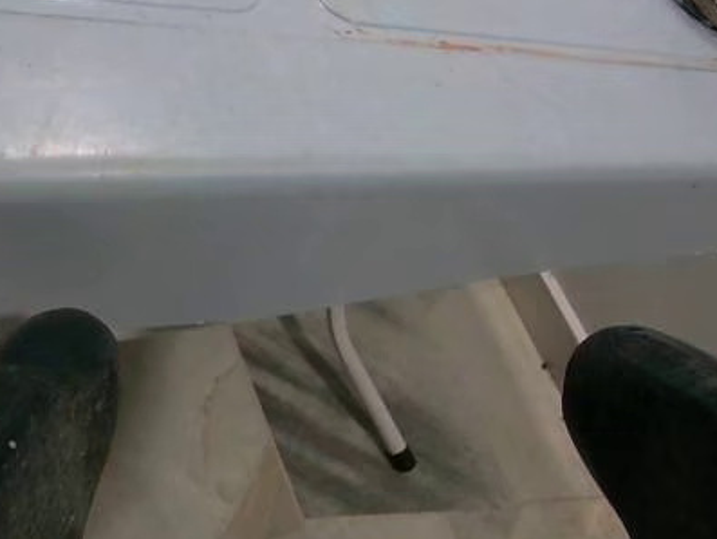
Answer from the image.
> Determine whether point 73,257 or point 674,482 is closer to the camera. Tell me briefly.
Should be point 674,482.
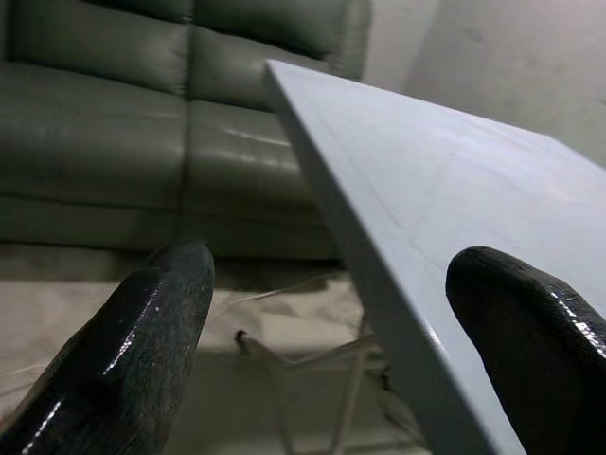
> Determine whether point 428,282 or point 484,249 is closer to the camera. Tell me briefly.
Should be point 484,249.
